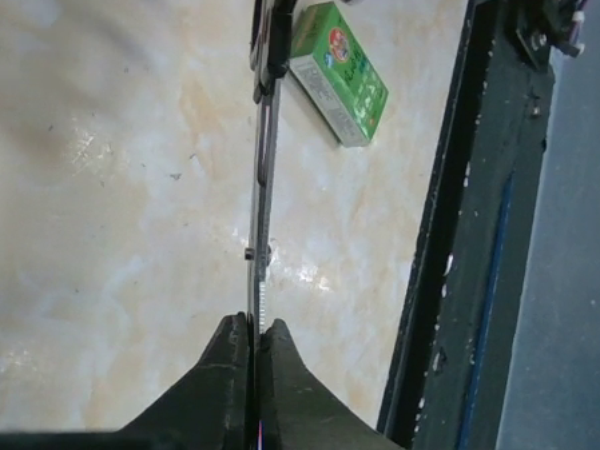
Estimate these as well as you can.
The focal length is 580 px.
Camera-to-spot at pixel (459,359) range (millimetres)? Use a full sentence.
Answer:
Seen from the camera, the spot at pixel (459,359) lies at a depth of 392 mm.
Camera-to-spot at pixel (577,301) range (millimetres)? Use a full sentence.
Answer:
Seen from the camera, the spot at pixel (577,301) lies at a depth of 581 mm.
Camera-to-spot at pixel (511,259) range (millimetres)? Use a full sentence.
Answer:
Seen from the camera, the spot at pixel (511,259) lies at a depth of 447 mm.
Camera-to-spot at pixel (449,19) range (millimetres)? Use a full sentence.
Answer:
Seen from the camera, the spot at pixel (449,19) lies at a depth of 387 mm.
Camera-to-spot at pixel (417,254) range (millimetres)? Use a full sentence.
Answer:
Seen from the camera, the spot at pixel (417,254) lies at a depth of 382 mm.
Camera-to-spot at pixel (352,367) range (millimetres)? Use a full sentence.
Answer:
Seen from the camera, the spot at pixel (352,367) lies at a depth of 299 mm.
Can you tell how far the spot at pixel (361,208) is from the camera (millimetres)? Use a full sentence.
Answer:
In camera coordinates, the spot at pixel (361,208) has a depth of 307 mm.
